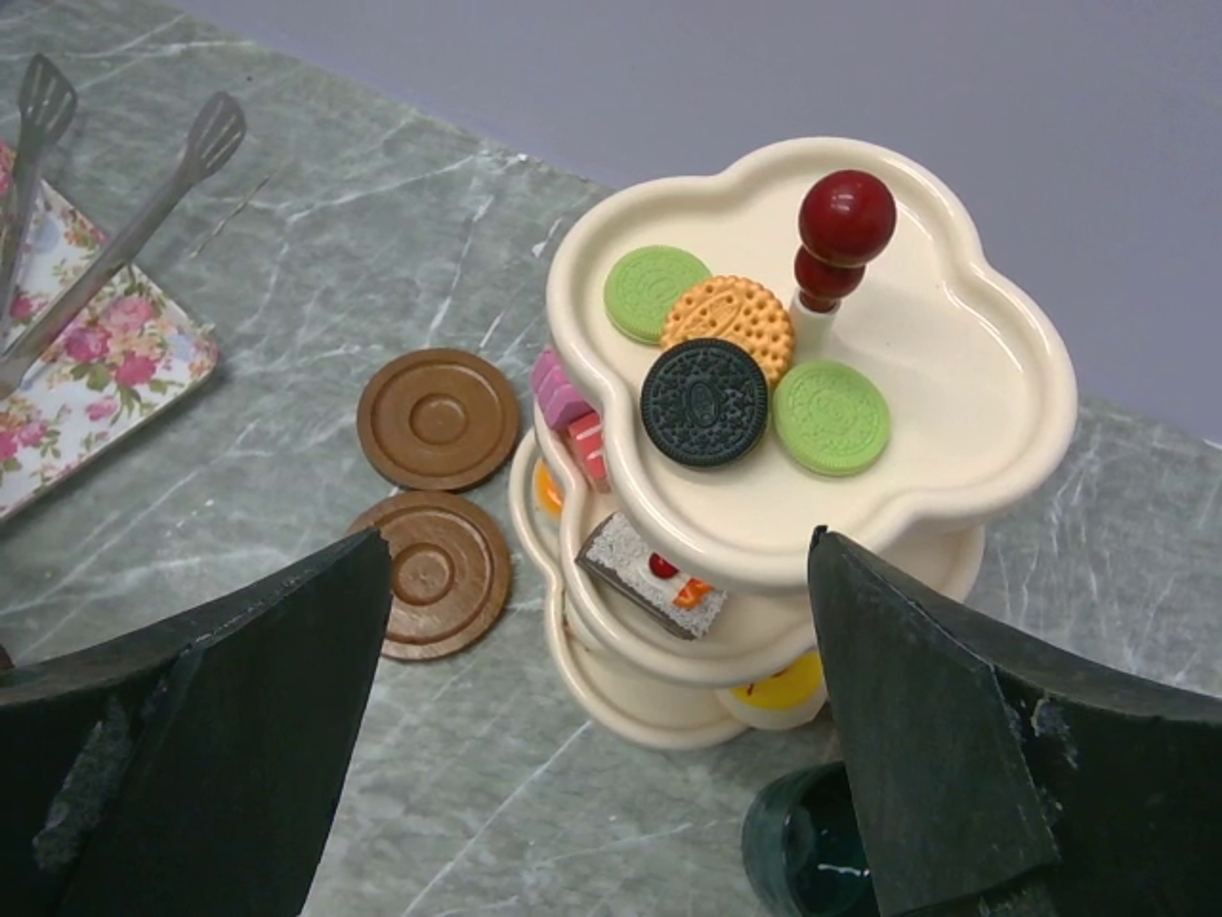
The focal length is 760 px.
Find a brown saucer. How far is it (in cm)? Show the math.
Location: (440, 419)
Edge pixels: (358, 420), (518, 420)
Apparent size = 518 - 358 = 160 px
Actual size ≈ 10.8 cm
Distance = focal length * actual size / apparent size = 760 * 10.8 / 160 = 51.3 cm
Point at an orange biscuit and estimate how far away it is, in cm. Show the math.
Location: (736, 310)
Edge pixels: (677, 304), (793, 343)
Apparent size = sqrt((793 - 677)^2 + (343 - 304)^2) = 122 px
Actual size ≈ 4.5 cm
Distance = focal length * actual size / apparent size = 760 * 4.5 / 122 = 28.0 cm
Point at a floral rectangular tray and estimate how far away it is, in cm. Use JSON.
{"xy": [134, 352], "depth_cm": 51.0}
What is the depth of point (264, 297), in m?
0.550
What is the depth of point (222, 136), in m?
0.607
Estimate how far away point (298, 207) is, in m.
0.589
